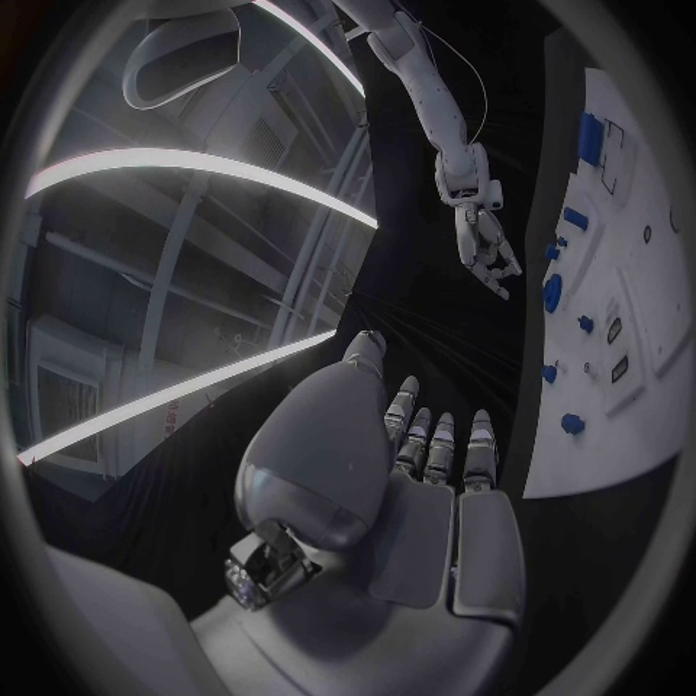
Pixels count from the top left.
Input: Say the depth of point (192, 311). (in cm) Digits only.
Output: 183.3
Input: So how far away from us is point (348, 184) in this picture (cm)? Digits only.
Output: 256.3
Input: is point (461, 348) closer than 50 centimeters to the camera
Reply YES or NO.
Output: NO
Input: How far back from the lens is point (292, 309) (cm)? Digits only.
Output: 252.4
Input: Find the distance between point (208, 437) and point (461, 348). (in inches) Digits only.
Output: 52.8
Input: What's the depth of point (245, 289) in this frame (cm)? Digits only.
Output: 214.5
